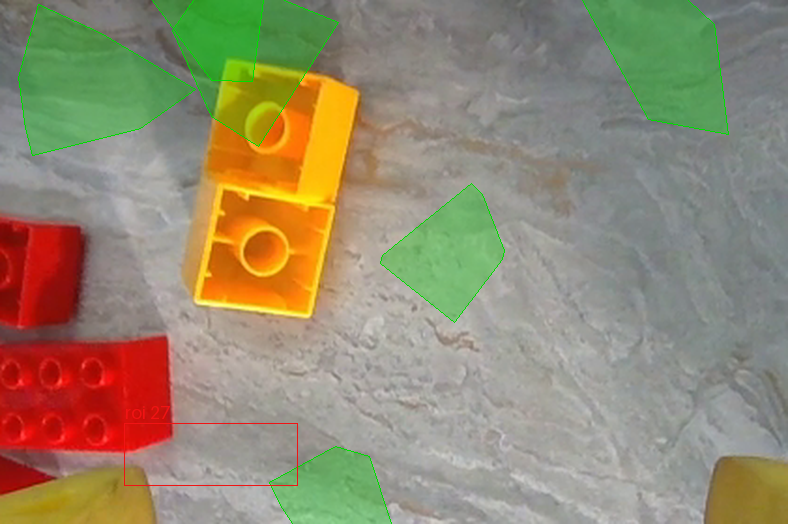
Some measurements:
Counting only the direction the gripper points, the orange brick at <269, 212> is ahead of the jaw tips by 108 mm.
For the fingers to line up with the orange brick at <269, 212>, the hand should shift 42 mm to the left.
